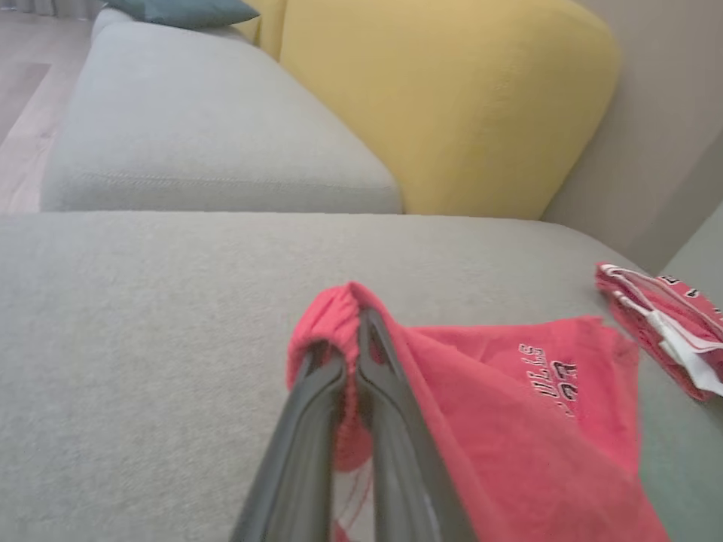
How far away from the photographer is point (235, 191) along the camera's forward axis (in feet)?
1.766

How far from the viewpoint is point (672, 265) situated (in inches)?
31.89

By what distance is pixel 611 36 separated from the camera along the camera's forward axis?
622mm

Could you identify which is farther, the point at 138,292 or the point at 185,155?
the point at 185,155

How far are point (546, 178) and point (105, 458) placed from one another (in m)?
0.795

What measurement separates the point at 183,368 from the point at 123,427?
0.046 metres

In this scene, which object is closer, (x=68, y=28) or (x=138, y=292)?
(x=138, y=292)

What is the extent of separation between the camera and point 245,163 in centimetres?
55.9

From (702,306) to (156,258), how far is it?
22.10 inches

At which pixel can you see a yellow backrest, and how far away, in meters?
(455, 98), 0.632 meters

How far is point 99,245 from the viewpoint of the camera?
0.971 feet

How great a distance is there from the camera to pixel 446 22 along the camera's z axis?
0.657 metres

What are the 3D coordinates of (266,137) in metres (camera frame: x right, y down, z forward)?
(-0.160, -0.225, 0.622)

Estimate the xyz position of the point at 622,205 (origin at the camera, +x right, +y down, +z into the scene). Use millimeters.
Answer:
(495, -125, 707)

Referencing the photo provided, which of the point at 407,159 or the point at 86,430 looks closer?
the point at 86,430

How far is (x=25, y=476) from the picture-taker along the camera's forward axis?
154 millimetres

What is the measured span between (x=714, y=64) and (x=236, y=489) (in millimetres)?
863

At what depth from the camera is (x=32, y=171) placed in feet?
3.183
